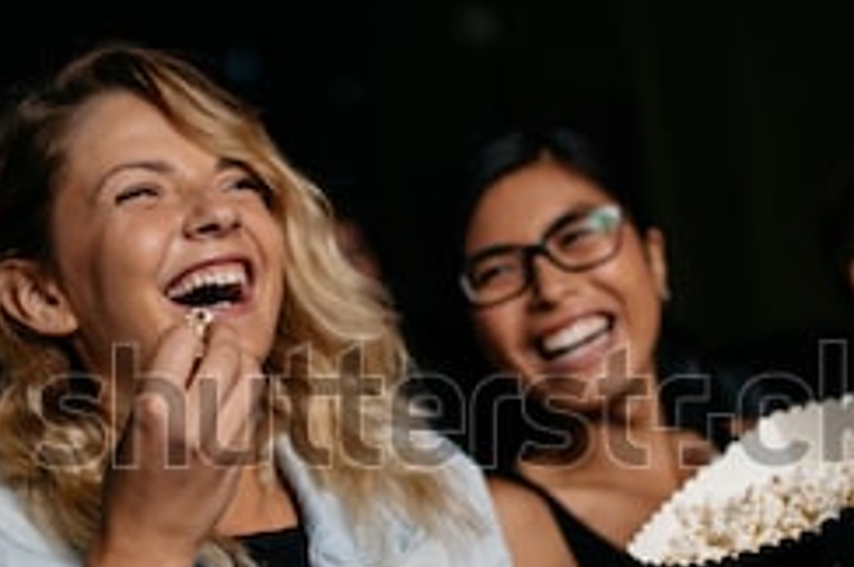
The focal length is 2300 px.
I want to know how far the black eyeglasses is from the camera. 172 cm
Please tell me how long the black eyeglasses is. 13 cm
